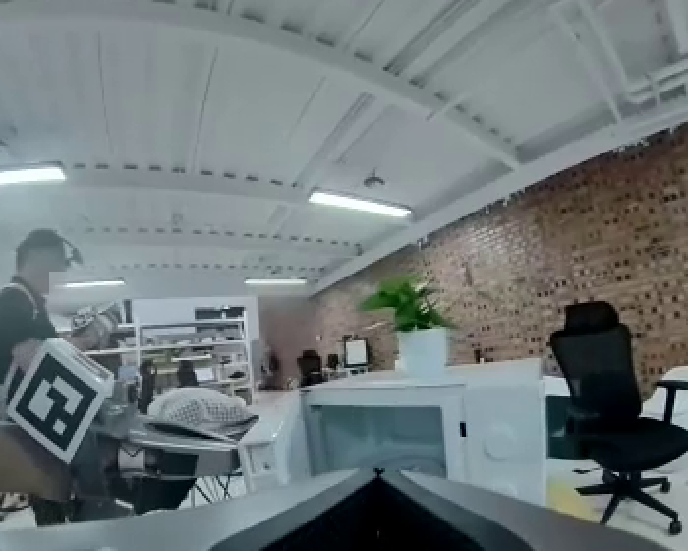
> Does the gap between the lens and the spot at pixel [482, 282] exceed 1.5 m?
yep
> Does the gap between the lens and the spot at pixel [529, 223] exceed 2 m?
yep
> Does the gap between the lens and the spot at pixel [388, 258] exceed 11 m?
nope
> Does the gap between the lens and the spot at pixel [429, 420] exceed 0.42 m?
yep
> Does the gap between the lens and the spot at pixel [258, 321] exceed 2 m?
yep
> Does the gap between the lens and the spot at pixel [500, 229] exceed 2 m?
yep
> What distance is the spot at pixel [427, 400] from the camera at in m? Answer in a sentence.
From the lens, the spot at pixel [427, 400] is about 0.40 m away.
